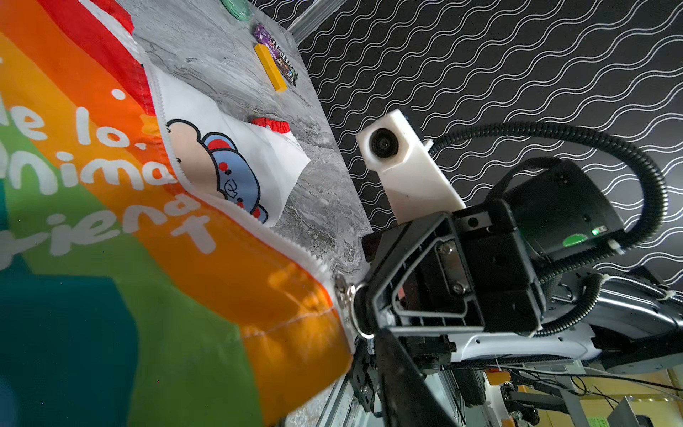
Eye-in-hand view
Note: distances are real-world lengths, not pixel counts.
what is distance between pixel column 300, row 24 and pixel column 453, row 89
486 millimetres
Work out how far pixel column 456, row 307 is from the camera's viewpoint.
136 millimetres
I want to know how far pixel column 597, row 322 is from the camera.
283 millimetres
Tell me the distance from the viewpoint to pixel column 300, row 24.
724 millimetres
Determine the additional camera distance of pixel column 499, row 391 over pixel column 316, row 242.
542 millimetres
